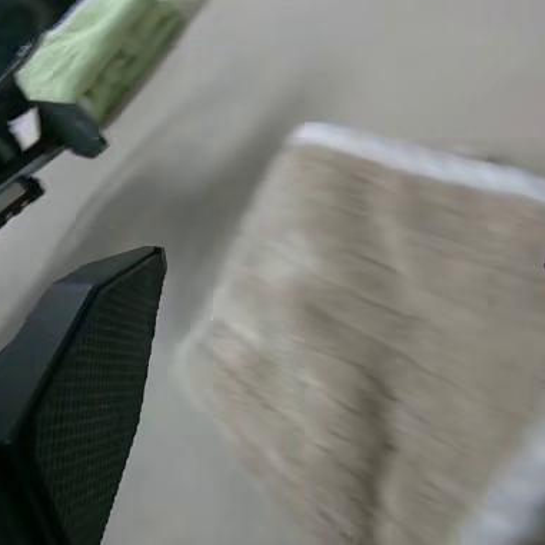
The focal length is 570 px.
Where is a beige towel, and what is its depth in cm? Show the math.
Position in the image: (382, 352)
Endpoints: (296, 515), (479, 162)
Size in pixels = sqrt((479 - 296)^2 + (515 - 162)^2) = 398 px
True size: about 13.2 cm
Distance from the camera = focal length * true size / size in pixels = 570 * 13.2 / 398 = 18.9 cm
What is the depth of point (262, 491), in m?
0.186
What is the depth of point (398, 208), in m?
0.214
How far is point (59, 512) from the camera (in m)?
0.061
